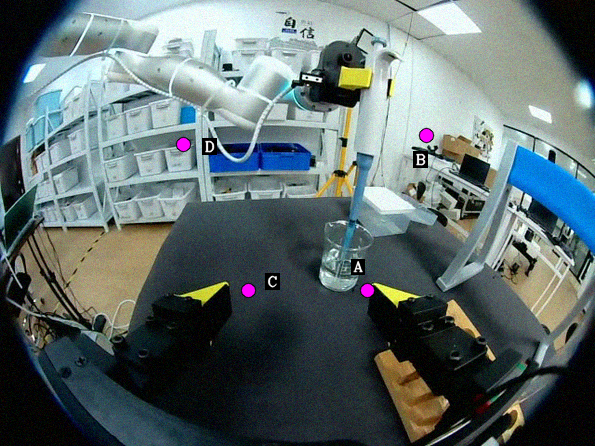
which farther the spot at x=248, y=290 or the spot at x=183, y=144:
The spot at x=183, y=144.
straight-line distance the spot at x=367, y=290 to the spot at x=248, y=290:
172mm.
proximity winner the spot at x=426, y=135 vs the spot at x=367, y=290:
The spot at x=367, y=290.
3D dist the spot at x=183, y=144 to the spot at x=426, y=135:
3186mm.
